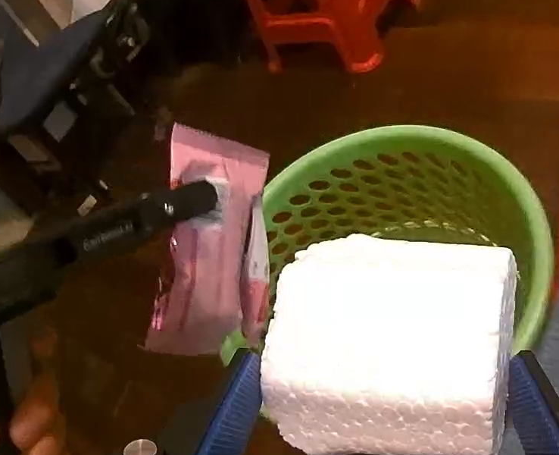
Q1. depth from camera for the point at (266, 92)
Tell me briefly.
A1. From the lens, the point at (266, 92) is about 4ft away.

Q2. In the actual world, the point at (266, 92) is how far from the point at (309, 187)? Answer in a sentence.
A2. As the crow flies, the point at (266, 92) to the point at (309, 187) is 3ft.

Q3. For this image, determine the depth of the point at (469, 83). Answer in a sentence.
A3. The photo places the point at (469, 83) at a depth of 3ft.

